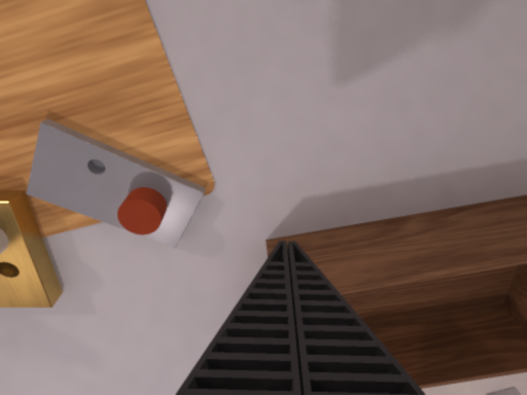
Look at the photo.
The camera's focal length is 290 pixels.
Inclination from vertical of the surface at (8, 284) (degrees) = 90
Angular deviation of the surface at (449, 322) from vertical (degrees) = 0
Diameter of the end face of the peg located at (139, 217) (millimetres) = 28
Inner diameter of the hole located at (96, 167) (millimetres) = 11
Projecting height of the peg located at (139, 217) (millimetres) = 17
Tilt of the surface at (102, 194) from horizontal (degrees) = 0
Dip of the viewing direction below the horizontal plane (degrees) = 61
